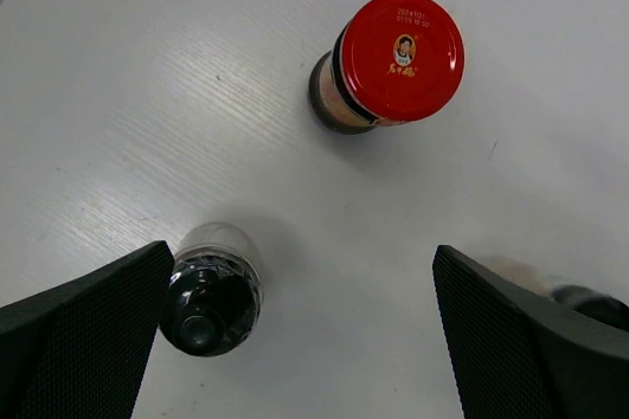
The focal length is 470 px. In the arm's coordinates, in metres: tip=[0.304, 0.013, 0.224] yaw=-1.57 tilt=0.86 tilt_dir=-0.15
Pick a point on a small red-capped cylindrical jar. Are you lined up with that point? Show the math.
Small red-capped cylindrical jar: pixel (392, 69)
Spot straight below the gripper: (265, 209)
Offset right in the image ~ 0.057 m
Offset up in the image ~ 0.079 m
Image right, in the arm's axes = (cos(yaw), sin(yaw)) = (cos(-1.57), sin(-1.57)) = (0.001, -1.000)
Image up, in the arm's axes = (-sin(yaw), cos(yaw)) = (1.000, 0.001)
Move = offset right * image right + offset up * image up = 0.057 * (0.001, -1.000) + 0.079 * (1.000, 0.001) = (0.079, -0.057) m
New position = tip + move = (0.304, 0.013) + (0.079, -0.057) = (0.383, -0.044) m
Length of the move = sqrt(0.079**2 + (-0.057)**2) = 0.097 m
Lined up (within 0.02 m)? 0.097 >= 0.02, so no
